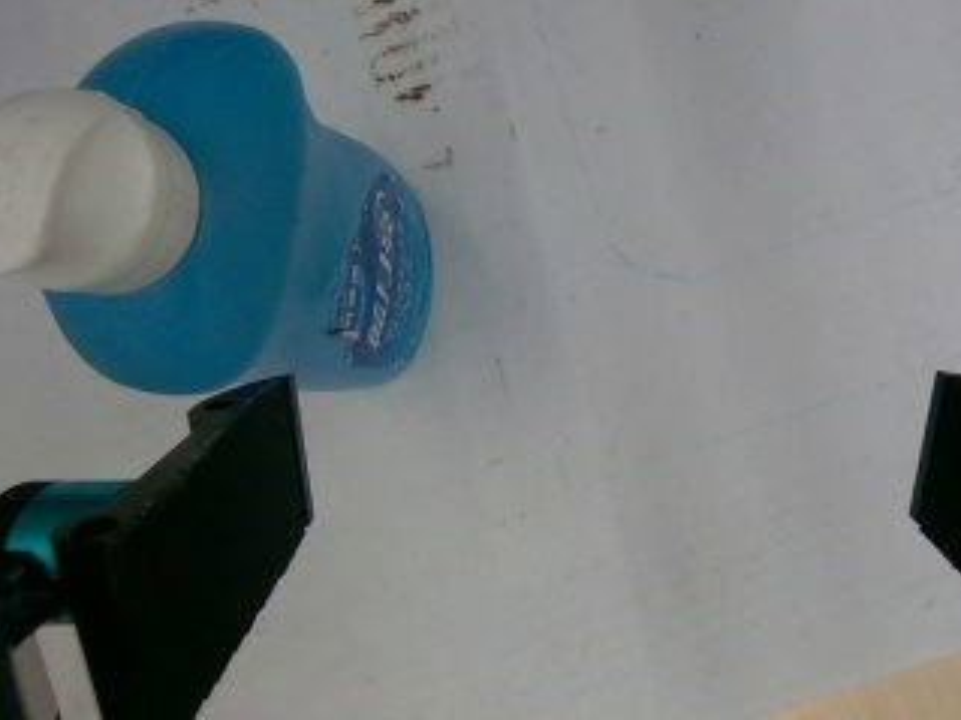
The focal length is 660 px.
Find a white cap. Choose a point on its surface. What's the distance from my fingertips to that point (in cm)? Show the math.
Where the fingertips would meet: at (589, 408), depth ≈ 11.2 cm
White cap: at (70, 191), depth ≈ 9.6 cm
Ahead = object depth − fingertip depth = 9.6 − 11.2 = -1.6 cm
Right of the fingertips ≈ -7.8 cm
Down from the fingertips ≈ -3.3 cm
Straight-line distance = √(ahead² + right² + down²) = √((-1.6)² + (-7.8)² + (-3.3)²) = 8.6 cm
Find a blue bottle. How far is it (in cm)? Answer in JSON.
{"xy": [293, 290], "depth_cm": 14.3}
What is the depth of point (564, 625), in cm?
29.0
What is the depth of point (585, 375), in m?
0.29
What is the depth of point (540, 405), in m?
0.29
